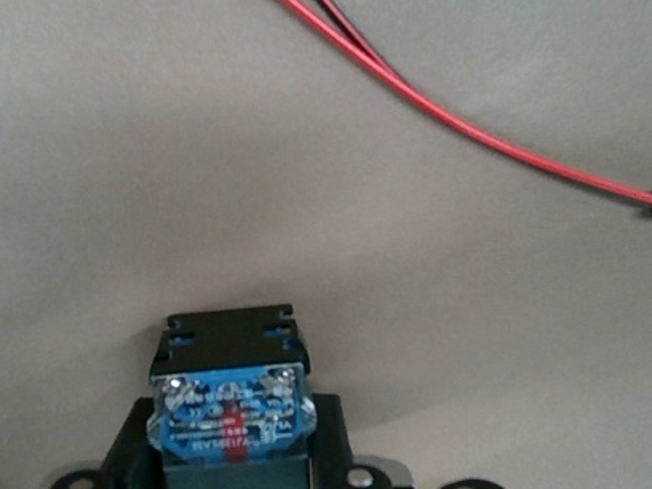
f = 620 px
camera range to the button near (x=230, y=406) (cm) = 13.0
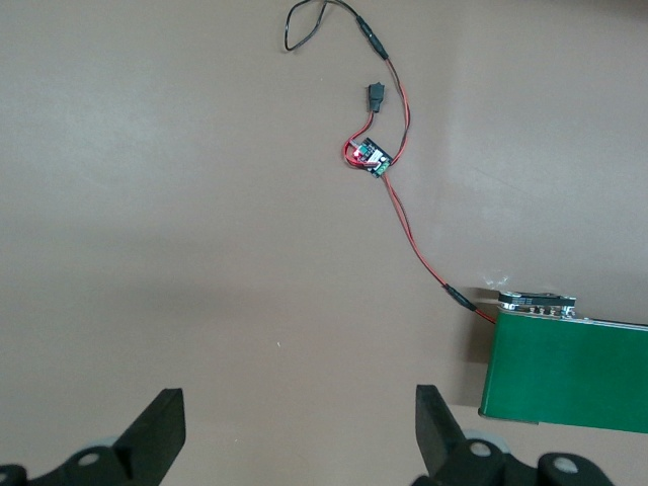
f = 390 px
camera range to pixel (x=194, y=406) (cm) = 60.2
